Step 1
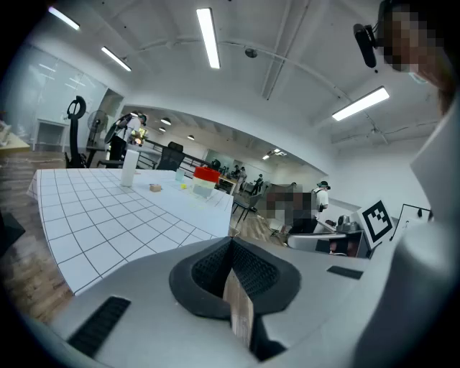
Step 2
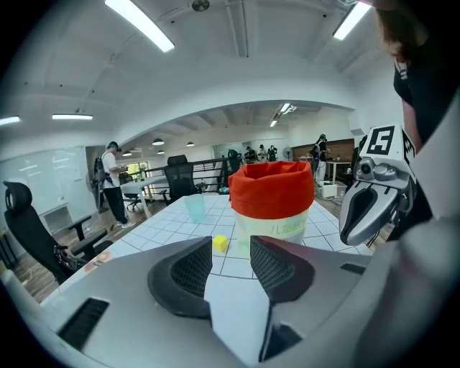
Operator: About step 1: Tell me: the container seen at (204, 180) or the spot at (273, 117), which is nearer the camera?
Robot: the container seen at (204, 180)
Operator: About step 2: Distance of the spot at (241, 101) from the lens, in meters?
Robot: 1.9 m
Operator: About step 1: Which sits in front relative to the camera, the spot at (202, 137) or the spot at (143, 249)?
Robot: the spot at (143, 249)
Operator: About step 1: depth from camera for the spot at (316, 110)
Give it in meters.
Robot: 2.3 m
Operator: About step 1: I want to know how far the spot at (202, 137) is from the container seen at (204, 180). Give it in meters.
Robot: 5.0 m
